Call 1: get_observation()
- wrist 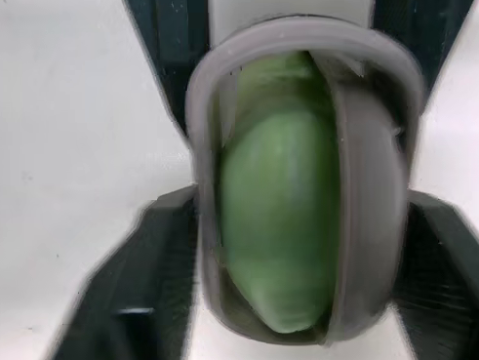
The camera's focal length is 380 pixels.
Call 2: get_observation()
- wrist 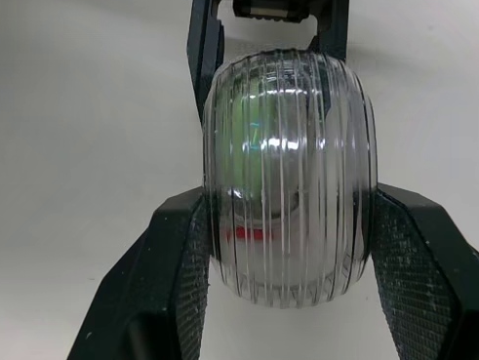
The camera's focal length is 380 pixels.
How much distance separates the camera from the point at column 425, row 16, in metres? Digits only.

0.229

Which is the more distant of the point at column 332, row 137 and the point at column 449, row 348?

point at column 332, row 137

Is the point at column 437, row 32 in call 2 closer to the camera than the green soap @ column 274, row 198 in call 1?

No

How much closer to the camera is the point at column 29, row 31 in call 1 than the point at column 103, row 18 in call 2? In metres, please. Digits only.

0.089

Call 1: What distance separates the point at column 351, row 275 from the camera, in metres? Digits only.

0.065

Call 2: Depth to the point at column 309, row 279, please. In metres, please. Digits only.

0.090

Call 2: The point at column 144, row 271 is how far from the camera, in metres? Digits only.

0.065

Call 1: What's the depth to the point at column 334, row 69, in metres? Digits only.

0.071

